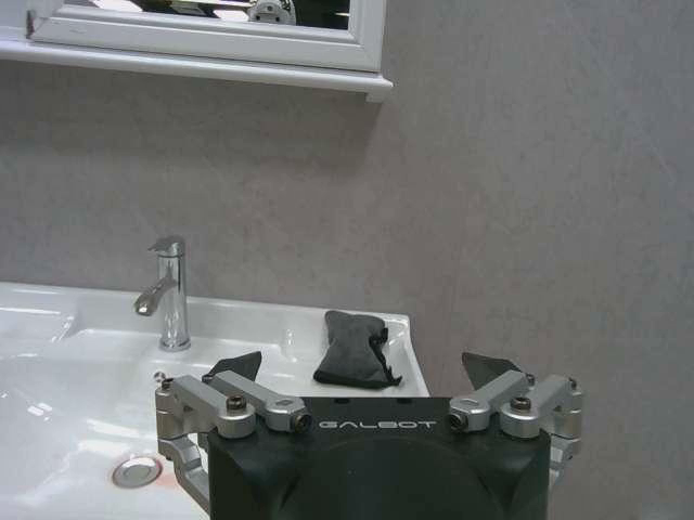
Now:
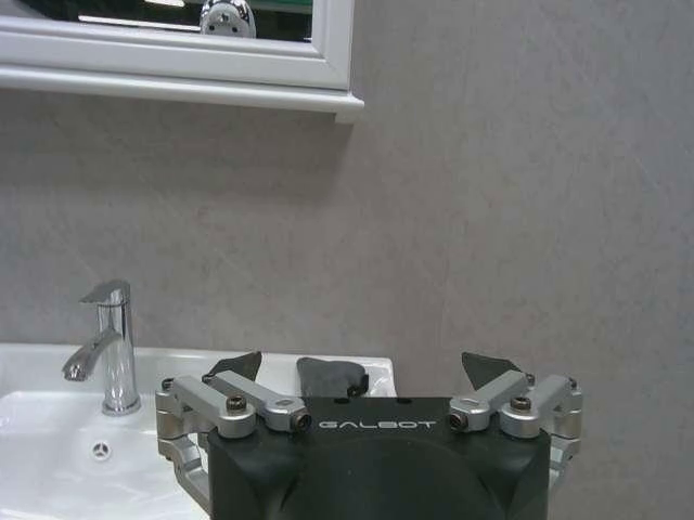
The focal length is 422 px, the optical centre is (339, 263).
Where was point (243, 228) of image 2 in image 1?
[281, 194]
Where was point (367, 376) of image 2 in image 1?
[386, 329]
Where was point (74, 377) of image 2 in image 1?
[143, 312]
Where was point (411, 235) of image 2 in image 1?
[431, 205]
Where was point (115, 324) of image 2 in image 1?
[172, 273]
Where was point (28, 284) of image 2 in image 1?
[98, 238]
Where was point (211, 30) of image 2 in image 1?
[257, 19]
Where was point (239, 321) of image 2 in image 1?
[275, 277]
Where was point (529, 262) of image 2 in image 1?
[540, 234]
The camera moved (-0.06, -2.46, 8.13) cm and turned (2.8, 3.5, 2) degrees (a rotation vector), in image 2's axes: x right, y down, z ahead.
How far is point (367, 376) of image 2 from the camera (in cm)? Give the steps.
In image 1: (386, 329)
Lens distortion: small
Without the rotation = (386, 329) rotated by (-2.8, -3.5, -2) degrees = (363, 349)
Shift in y = 349 - 376 = -27 px
Pixels from centre = 349 - 263 = 86 px
Depth = (focal length × move down - pixels from centre × move ahead) / shift = (422 × (-2.46) - 86 × 8.13) / (-27) = (-1038.12 - 699.18) / (-27) = -1737.3 / (-27) = 64.3 cm
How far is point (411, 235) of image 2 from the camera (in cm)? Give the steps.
In image 1: (431, 205)
Lens distortion: small
Without the rotation = (431, 205) rotated by (-2.8, -3.5, -2) degrees = (402, 224)
Shift in y = 224 - 235 = -11 px
Pixels from centre = 224 - 263 = -39 px
Depth = (focal length × move down - pixels from centre × move ahead) / shift = (422 × (-2.46) - (-39) × 8.13) / (-11) = (-1038.12 - (-317.07)) / (-11) = -721.05 / (-11) = 65.5 cm
